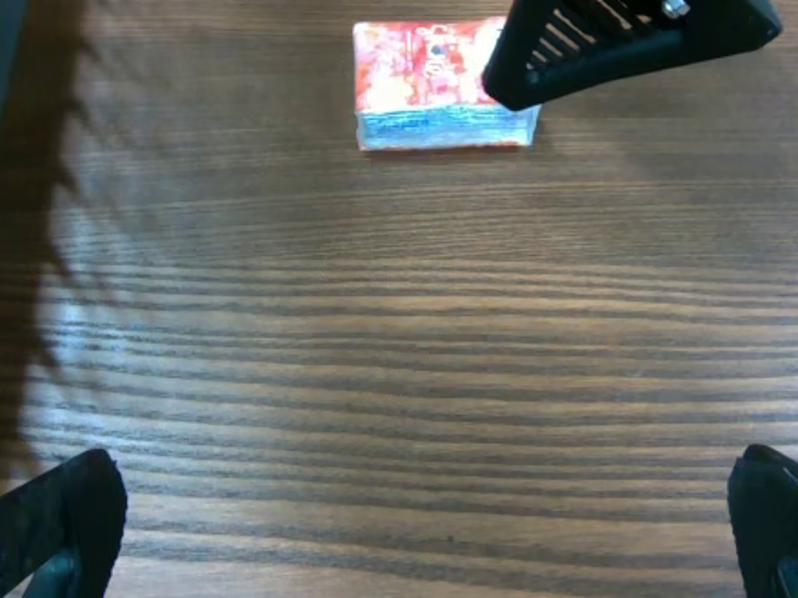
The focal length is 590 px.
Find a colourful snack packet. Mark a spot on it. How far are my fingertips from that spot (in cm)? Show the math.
Where the fingertips would meet: at (426, 480), depth ≈ 9.5 cm
Colourful snack packet: at (426, 108), depth ≈ 23.4 cm
Forward = object depth - fingertip depth = 23.4 - 9.5 = 13.9 cm
Right of the fingertips ≈ -0.1 cm
Down from the fingertips ≈ -9.9 cm
Distance = √(forward² + right² + down²) = √(13.9² + (-0.1)² + (-9.9)²) = 17.1 cm
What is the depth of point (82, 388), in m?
0.207
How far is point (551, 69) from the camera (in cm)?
18.1
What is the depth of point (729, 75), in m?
0.285
